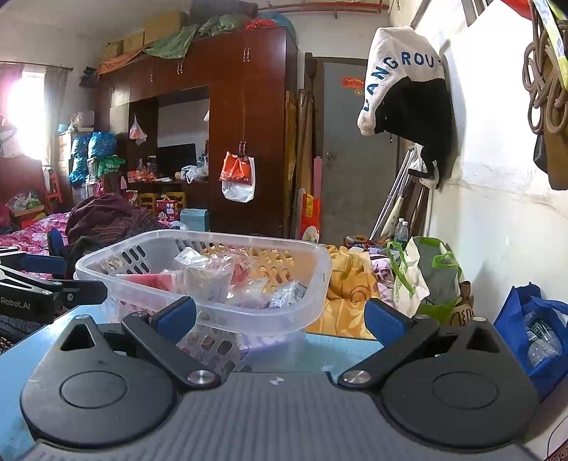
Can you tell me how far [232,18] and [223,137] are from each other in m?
1.37

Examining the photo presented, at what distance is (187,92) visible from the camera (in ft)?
8.07

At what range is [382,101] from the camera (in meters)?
0.96

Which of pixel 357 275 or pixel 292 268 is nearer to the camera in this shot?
pixel 292 268

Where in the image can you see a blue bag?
[536,326]

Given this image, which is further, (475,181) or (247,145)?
(247,145)

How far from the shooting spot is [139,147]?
2854mm

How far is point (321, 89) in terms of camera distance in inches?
94.05

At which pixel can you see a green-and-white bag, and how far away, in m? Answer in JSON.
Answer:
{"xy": [422, 277], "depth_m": 0.643}

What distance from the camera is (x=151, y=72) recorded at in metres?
2.36

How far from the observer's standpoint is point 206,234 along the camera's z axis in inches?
15.00

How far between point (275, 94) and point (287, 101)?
5.40 inches

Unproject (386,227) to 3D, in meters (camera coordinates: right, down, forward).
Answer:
(0.726, -0.068, 1.711)

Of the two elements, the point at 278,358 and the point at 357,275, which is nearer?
the point at 278,358

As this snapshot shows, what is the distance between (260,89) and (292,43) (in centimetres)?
71.2

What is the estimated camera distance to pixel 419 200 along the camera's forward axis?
1402 millimetres

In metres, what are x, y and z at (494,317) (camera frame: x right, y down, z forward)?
(0.655, 0.245, 0.585)

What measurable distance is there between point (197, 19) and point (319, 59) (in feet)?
4.90

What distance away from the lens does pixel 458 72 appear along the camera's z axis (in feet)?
2.67
